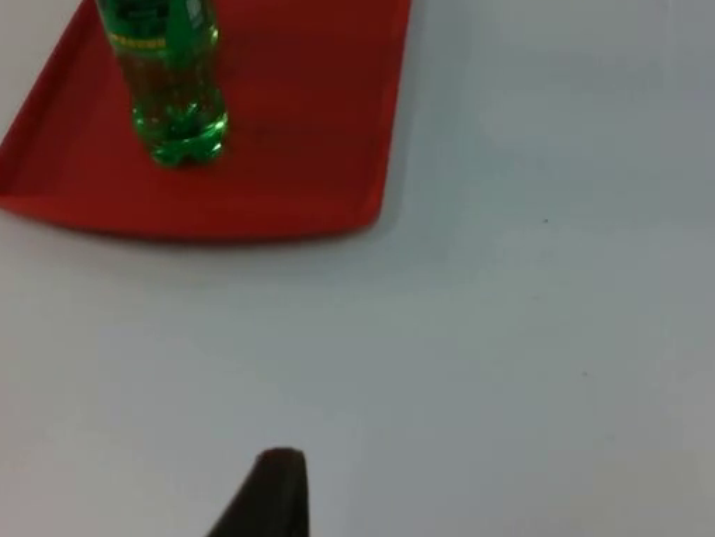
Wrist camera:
| sensor-to-spot at pixel (121, 86) distance | 0.623 meters |
| sensor-to-tray at pixel (305, 94) distance | 0.610 meters |
| sensor-to-spot at pixel (559, 425) distance | 0.435 meters |
| sensor-to-spot at pixel (528, 381) distance | 0.453 meters |
| sensor-to-spot at pixel (90, 70) distance | 0.635 meters |
| sensor-to-spot at pixel (297, 319) distance | 0.484 meters |
| the spot at pixel (646, 170) distance to camera | 0.552 meters |
